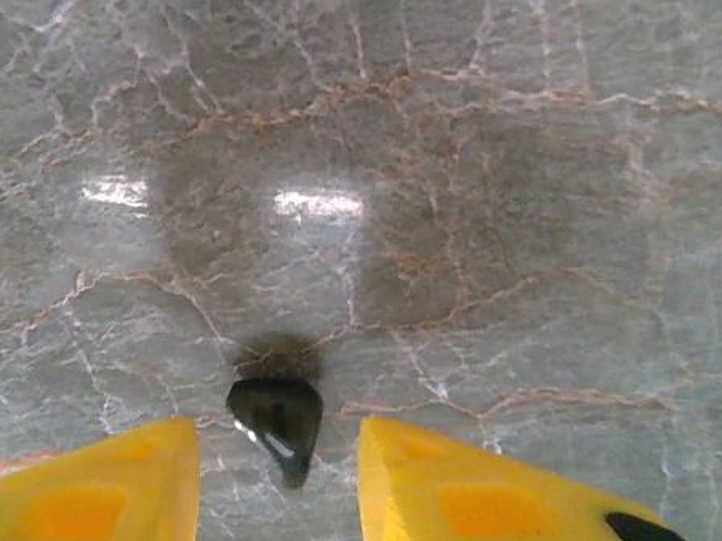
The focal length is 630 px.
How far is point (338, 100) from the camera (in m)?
0.082
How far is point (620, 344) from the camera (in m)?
0.100
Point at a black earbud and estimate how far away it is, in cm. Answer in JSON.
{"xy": [274, 421], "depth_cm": 10.5}
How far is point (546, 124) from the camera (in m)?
0.081
